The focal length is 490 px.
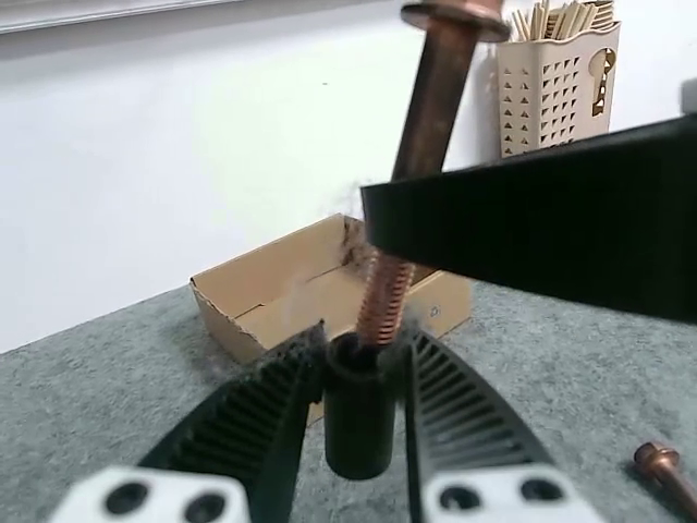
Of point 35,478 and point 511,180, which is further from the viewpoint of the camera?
point 35,478

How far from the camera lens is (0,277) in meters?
0.405

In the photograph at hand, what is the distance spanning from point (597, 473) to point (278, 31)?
43.6cm

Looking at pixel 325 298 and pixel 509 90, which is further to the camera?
pixel 509 90

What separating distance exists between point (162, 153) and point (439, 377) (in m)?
0.404

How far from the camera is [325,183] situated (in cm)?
54.8

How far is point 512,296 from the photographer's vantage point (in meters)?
0.389

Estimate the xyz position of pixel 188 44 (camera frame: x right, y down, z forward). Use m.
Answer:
(-0.138, -0.189, 0.427)

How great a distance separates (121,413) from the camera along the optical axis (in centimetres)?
33.1

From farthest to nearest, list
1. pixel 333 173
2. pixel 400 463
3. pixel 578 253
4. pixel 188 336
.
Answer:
1. pixel 333 173
2. pixel 188 336
3. pixel 400 463
4. pixel 578 253

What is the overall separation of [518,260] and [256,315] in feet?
1.181

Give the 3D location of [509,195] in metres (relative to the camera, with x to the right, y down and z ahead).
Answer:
(0.023, -0.010, 0.071)

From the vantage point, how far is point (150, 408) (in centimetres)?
33.3

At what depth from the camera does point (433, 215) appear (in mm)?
89

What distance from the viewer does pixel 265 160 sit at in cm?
50.0

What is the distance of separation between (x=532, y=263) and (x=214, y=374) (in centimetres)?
32.0

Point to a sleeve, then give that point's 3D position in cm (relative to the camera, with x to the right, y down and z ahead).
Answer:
[358, 426], at (0.3, 4.1, 12.4)

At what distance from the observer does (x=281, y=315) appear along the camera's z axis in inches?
16.19
